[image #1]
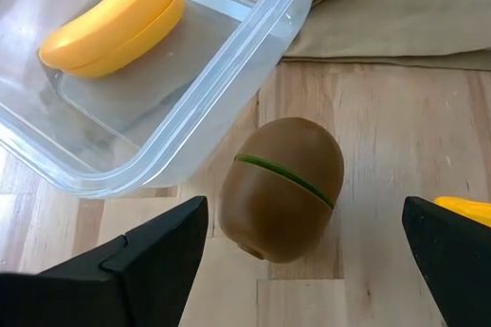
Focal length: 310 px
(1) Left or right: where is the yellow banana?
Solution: left
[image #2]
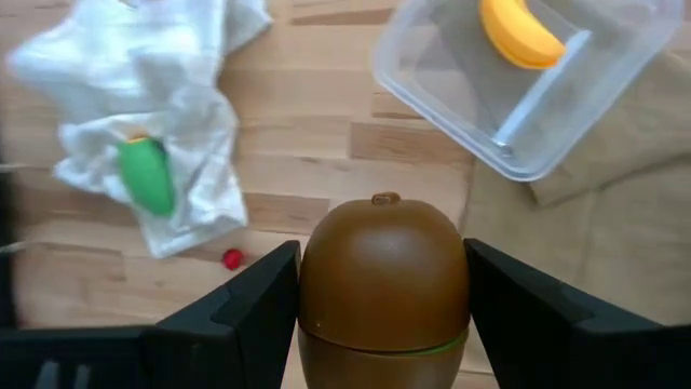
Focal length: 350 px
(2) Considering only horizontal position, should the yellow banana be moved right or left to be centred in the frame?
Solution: left
